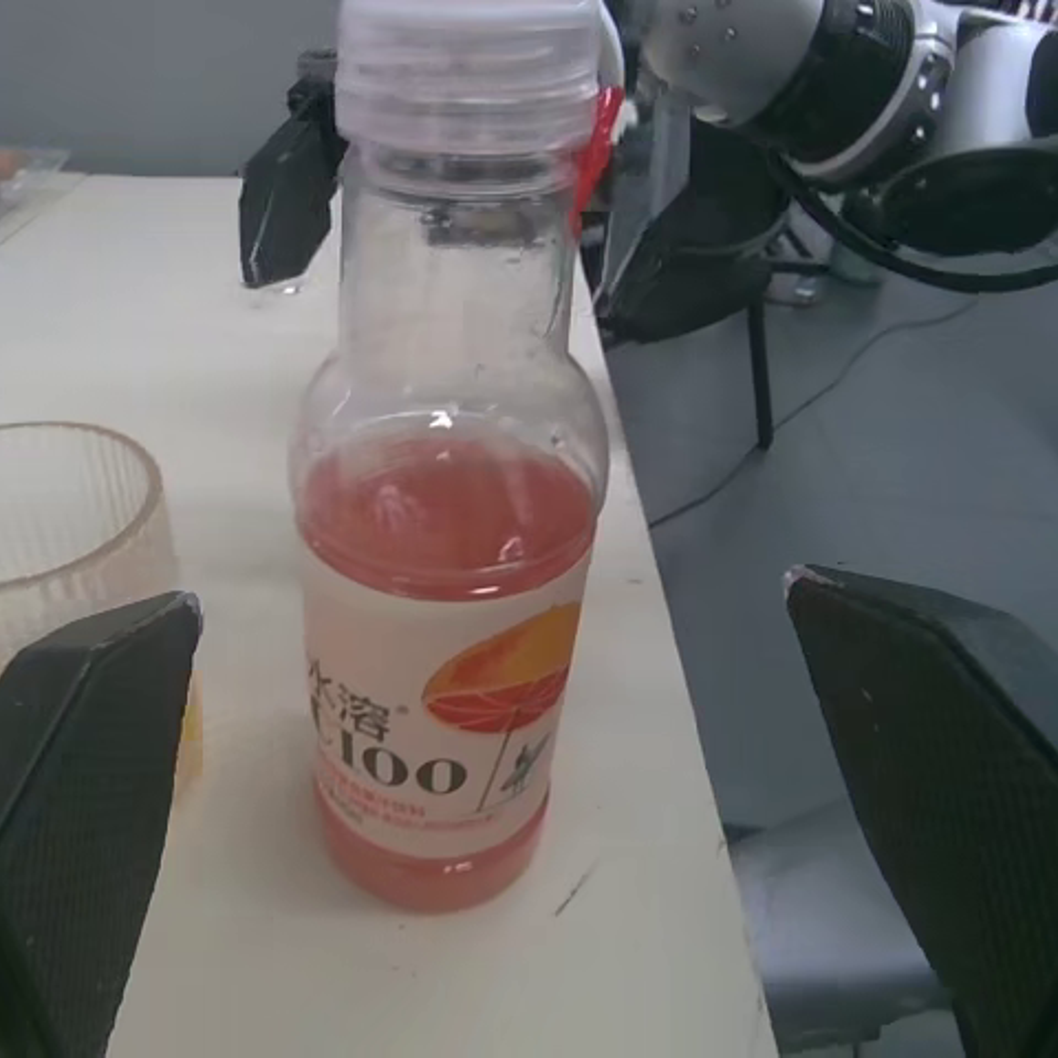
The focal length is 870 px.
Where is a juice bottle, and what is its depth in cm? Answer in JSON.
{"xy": [450, 446], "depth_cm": 15.6}
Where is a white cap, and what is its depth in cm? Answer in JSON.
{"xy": [437, 76], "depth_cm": 12.2}
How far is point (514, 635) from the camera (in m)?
0.169
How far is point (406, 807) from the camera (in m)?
0.197
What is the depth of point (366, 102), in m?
0.129
